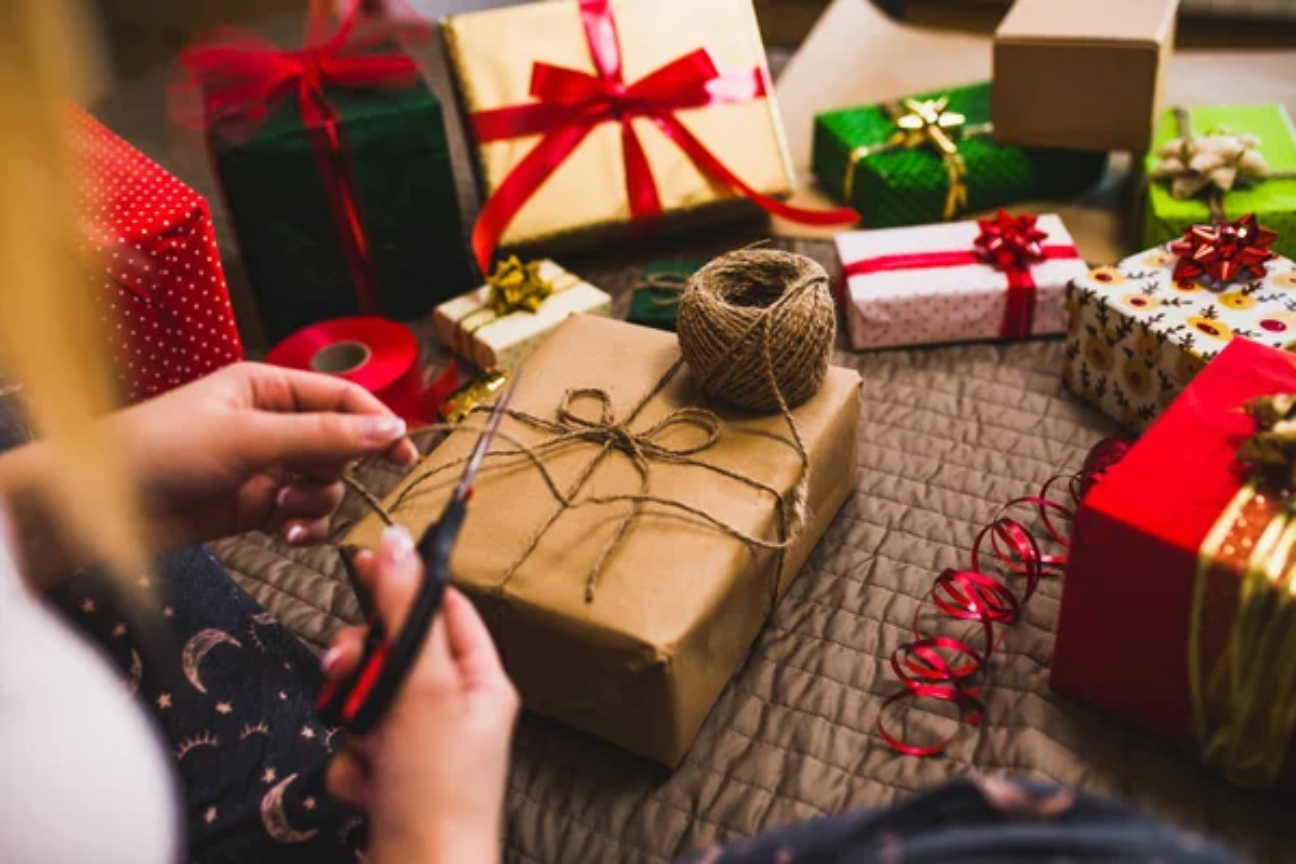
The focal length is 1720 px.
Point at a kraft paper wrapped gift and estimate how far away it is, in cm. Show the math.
Position in the image: (659, 558)
Edges: (508, 670), (832, 368)
Apparent size = √((832 − 508)² + (670 − 368)²) = 443 px
Physical size ≈ 26.8 cm
Distance from the camera = focal length × physical size / apparent size = 1720 × 26.8 / 443 = 104.1 cm
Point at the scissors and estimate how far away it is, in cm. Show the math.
Position in the image: (424, 610)
Edges: (351, 731), (519, 372)
Apparent size = √((519 − 351)² + (731 − 372)²) = 396 px
Physical size ≈ 18.8 cm
Distance from the camera = focal length × physical size / apparent size = 1720 × 18.8 / 396 = 81.7 cm
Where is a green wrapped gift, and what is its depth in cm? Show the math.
Position in the image: (936, 160)
Edges: (813, 154), (1102, 171)
Apparent size = √((1102 − 813)² + (171 − 154)²) = 289 px
Physical size ≈ 24.9 cm
Distance from the camera = focal length × physical size / apparent size = 1720 × 24.9 / 289 = 148.2 cm
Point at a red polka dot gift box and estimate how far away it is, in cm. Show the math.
Position in the image: (152, 266)
Edges: (81, 111), (189, 381)
Apparent size = √((189 − 81)² + (381 − 111)²) = 291 px
Physical size ≈ 20.4 cm
Distance from the camera = focal length × physical size / apparent size = 1720 × 20.4 / 291 = 120.6 cm
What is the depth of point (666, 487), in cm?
107.2
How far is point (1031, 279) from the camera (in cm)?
132.7
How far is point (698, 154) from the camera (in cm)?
146.7
